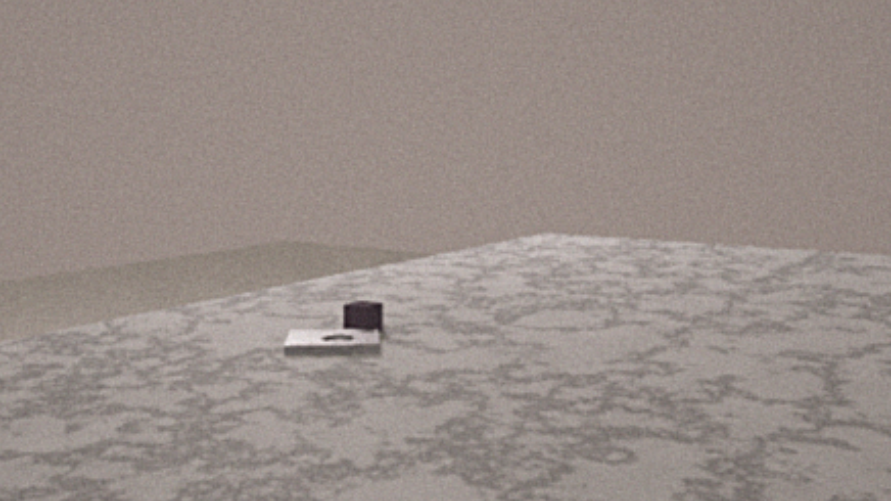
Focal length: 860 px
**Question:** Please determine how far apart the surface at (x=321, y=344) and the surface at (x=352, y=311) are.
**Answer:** 3.5 inches

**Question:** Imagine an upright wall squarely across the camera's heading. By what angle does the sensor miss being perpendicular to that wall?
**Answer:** 83 deg

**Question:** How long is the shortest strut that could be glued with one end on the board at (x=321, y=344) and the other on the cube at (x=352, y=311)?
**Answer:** 0.4 inches

